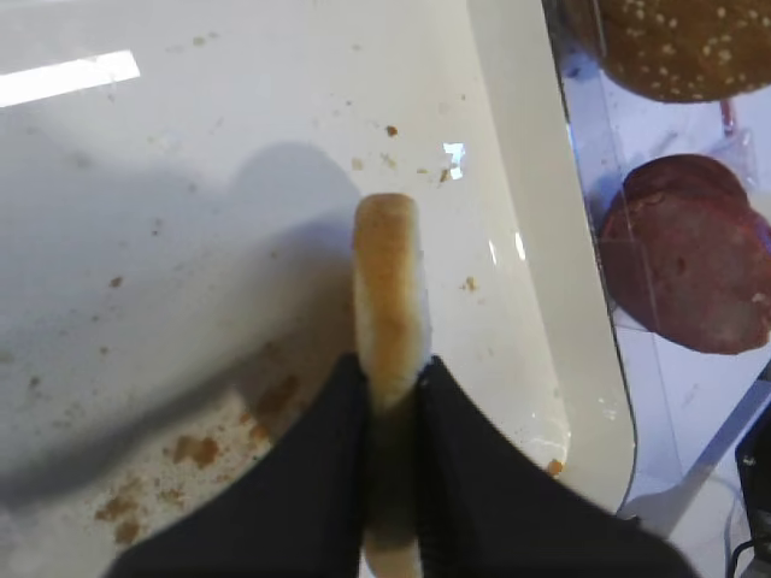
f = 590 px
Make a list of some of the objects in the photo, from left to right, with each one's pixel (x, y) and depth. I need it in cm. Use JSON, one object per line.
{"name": "white plastic tray", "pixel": [182, 183], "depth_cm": 14.4}
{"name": "seeded burger bun", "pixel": [390, 300], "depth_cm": 10.8}
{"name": "seeded burger bun", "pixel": [664, 51], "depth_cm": 18.9}
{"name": "clear plastic container", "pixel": [681, 396], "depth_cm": 32.0}
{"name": "red meat slice", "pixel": [692, 266], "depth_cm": 21.3}
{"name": "red meat slice", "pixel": [700, 175], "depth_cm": 22.3}

